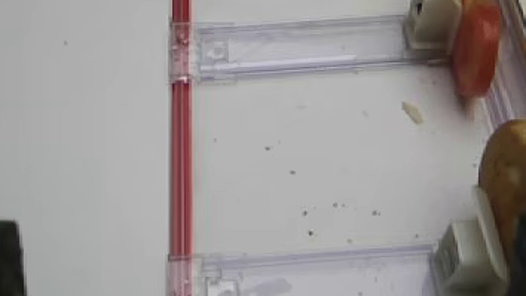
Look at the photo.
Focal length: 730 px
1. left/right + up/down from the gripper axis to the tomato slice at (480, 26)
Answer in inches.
Right 4.1 inches and down 0.9 inches
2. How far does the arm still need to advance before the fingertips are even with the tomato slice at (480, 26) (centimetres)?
Approx. 23.2 centimetres
